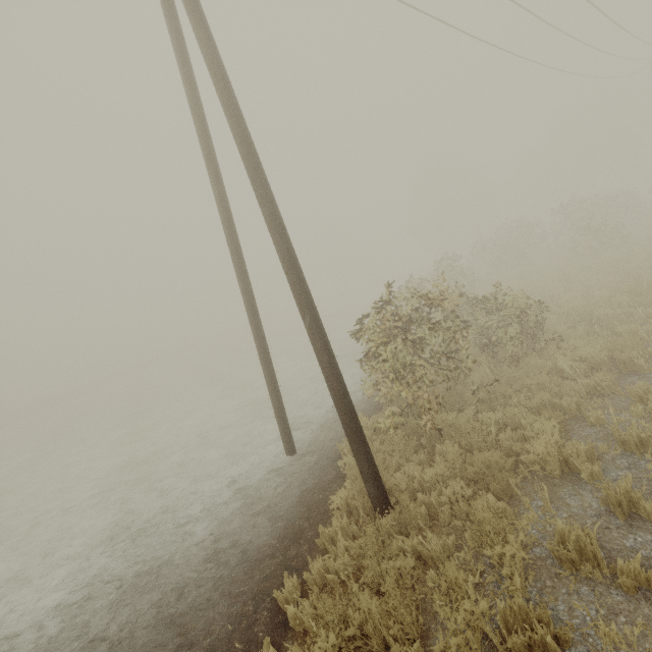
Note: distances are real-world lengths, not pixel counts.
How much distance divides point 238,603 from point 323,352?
12.2ft

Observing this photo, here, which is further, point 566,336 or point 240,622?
point 566,336

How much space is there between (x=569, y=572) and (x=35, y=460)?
24.9m

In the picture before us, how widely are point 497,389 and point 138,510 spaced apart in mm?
9455

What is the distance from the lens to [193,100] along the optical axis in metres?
5.55

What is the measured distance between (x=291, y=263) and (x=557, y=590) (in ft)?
15.6

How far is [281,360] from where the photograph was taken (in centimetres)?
2308

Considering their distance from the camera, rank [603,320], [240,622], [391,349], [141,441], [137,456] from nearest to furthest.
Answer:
[240,622], [391,349], [603,320], [137,456], [141,441]

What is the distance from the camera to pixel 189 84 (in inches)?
215

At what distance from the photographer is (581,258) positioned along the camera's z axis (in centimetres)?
1850

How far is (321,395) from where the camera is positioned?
12258 mm

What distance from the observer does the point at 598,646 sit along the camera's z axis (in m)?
2.75

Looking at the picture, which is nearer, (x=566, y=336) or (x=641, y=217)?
(x=566, y=336)

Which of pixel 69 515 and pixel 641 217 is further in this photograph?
pixel 641 217

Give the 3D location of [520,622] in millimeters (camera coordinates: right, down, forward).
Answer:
(1757, 2688, 2951)

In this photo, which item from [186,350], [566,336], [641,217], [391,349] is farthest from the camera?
[186,350]

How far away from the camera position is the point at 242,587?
15.9 feet

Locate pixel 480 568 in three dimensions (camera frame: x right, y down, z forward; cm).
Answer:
(179, 282, 378)

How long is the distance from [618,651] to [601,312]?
876 cm

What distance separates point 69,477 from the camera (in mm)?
13430

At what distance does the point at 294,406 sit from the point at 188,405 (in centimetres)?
993
